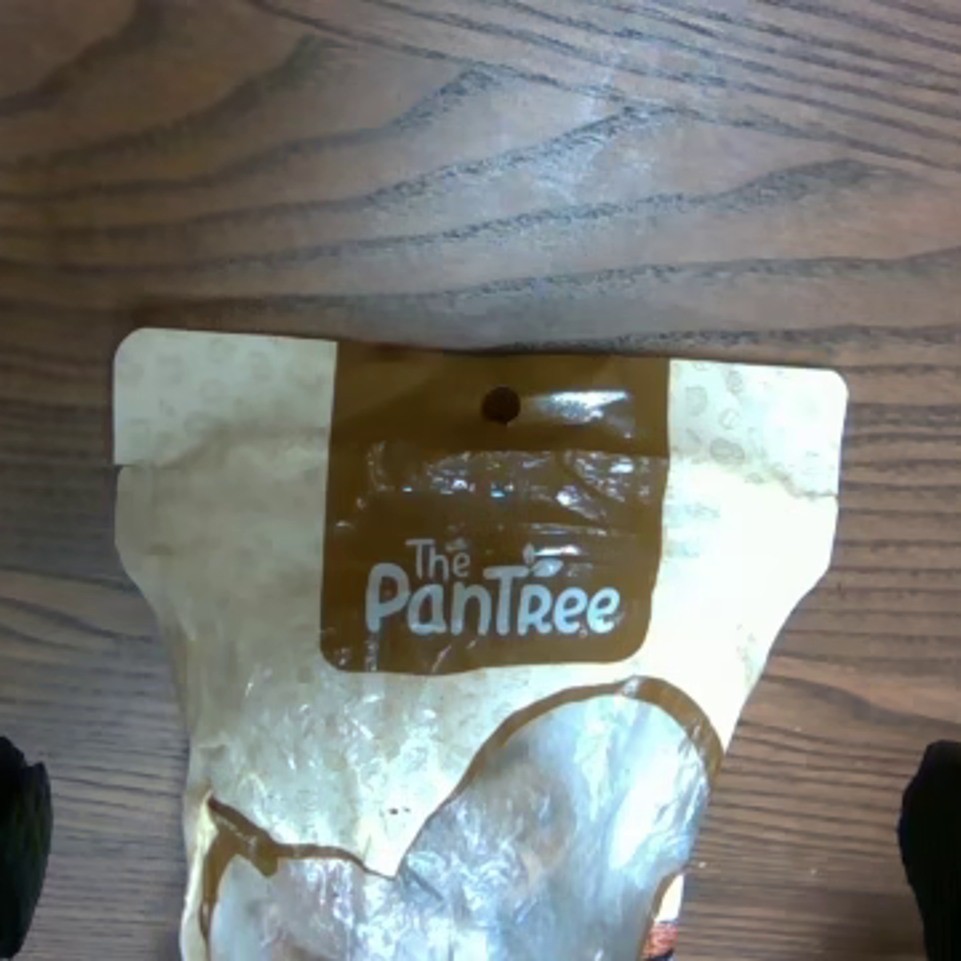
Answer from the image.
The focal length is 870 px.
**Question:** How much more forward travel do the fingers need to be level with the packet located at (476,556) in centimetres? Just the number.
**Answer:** 7.8

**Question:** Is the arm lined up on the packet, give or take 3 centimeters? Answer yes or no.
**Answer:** yes

